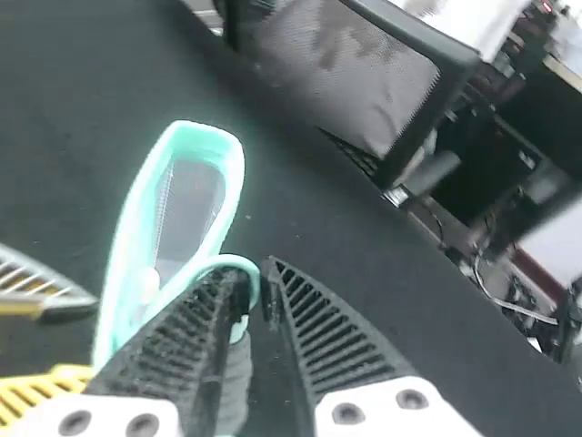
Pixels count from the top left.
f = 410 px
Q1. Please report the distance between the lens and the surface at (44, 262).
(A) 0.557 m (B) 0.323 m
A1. B

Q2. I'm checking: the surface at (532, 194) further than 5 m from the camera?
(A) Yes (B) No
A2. B

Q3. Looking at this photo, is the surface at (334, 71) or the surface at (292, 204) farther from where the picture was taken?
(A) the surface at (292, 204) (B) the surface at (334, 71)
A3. B

